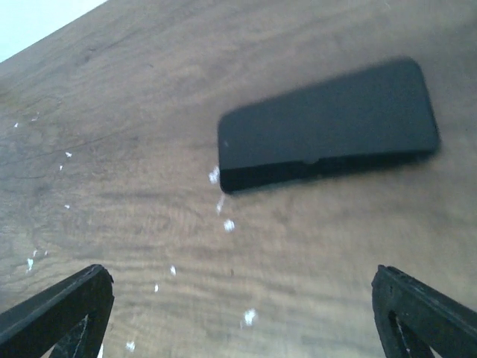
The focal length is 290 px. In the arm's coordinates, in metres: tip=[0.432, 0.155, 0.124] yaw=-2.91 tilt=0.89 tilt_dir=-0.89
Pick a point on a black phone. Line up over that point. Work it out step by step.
Black phone: pixel (365, 119)
Where the gripper would land: (321, 283)
Error right in the image: about 0.041 m
Error up in the image: about 0.099 m
Image right, in the arm's axes = (cos(yaw), sin(yaw)) = (cos(-2.91), sin(-2.91)) = (-0.973, -0.230)
Image up, in the arm's axes = (-sin(yaw), cos(yaw)) = (0.230, -0.973)
Move = error right * image right + error up * image up = 0.041 * (-0.973, -0.230) + 0.099 * (0.230, -0.973) = (-0.017, -0.106) m
Goal = tip + move = (0.432, 0.155) + (-0.017, -0.106) = (0.415, 0.049) m
Length of the move = sqrt((-0.017)^2 + (-0.106)^2) = 0.107 m
Lined up to begin with (within 0.02 m)? 0.107 >= 0.02, so no
